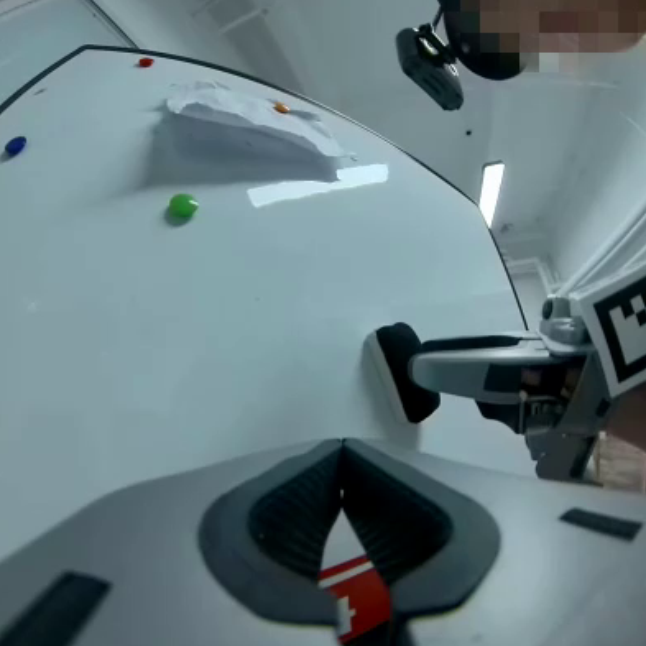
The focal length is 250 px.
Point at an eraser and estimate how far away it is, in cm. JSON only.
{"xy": [395, 370], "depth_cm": 25.2}
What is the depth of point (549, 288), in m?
2.976
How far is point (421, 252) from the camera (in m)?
0.423
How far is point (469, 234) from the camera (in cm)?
61.1
